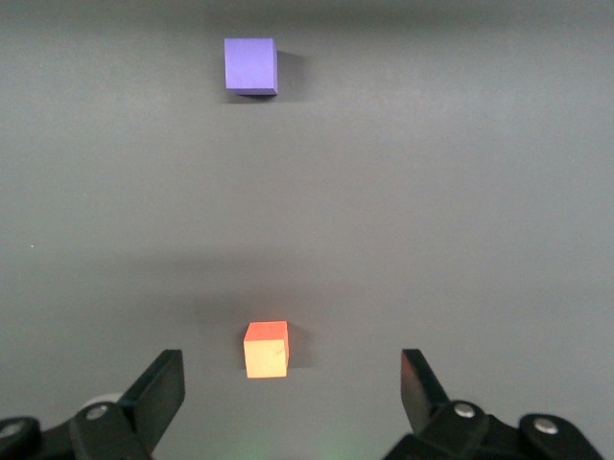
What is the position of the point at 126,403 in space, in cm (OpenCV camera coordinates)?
(-5.7, 5.4, 11.4)

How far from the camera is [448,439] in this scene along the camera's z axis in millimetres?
93

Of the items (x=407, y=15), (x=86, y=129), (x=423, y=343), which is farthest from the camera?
(x=423, y=343)

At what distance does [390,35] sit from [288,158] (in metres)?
0.22

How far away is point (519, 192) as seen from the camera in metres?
0.56

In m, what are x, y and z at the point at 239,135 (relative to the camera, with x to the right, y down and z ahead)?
(-0.103, -0.141, 0.543)

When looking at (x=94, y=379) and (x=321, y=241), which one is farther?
(x=94, y=379)

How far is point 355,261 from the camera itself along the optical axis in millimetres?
582

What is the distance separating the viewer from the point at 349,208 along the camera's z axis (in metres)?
0.56

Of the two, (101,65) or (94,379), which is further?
(94,379)

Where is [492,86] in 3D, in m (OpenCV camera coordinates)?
(0.261, -0.207, 0.525)

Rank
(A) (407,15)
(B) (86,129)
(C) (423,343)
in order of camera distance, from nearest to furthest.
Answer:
(A) (407,15), (B) (86,129), (C) (423,343)

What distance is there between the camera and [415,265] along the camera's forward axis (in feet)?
1.91

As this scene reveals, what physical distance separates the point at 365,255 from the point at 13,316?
58.7 centimetres

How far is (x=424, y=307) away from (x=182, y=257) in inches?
15.51

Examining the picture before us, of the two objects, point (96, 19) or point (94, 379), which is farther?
point (94, 379)

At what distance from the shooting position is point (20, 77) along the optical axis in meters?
0.53

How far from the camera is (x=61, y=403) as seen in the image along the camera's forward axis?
0.64m

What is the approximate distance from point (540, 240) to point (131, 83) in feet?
2.15

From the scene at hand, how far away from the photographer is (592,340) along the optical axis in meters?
0.61

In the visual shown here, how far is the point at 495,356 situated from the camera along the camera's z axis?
0.62 meters

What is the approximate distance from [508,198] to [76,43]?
26.30 inches

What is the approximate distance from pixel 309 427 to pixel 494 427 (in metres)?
0.62
